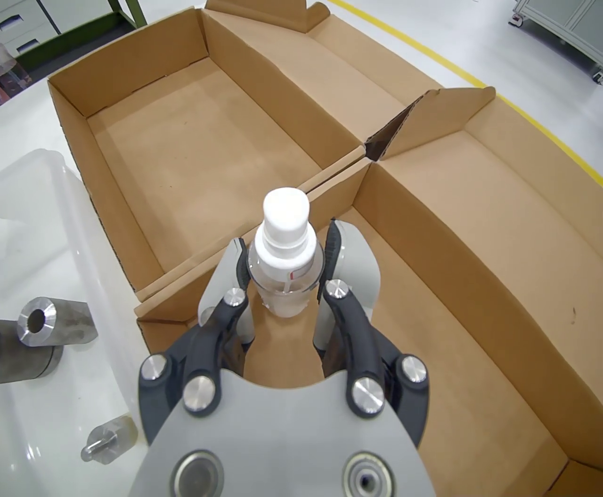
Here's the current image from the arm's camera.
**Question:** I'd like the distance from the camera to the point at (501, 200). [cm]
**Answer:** roughly 21 centimetres

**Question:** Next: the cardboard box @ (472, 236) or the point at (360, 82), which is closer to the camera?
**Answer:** the cardboard box @ (472, 236)

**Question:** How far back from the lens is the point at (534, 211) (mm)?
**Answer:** roughly 222 millimetres

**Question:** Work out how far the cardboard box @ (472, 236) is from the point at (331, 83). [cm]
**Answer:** roughly 22 centimetres

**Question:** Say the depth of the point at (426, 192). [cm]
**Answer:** roughly 18 centimetres

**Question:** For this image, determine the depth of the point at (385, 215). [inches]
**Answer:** roughly 8 inches

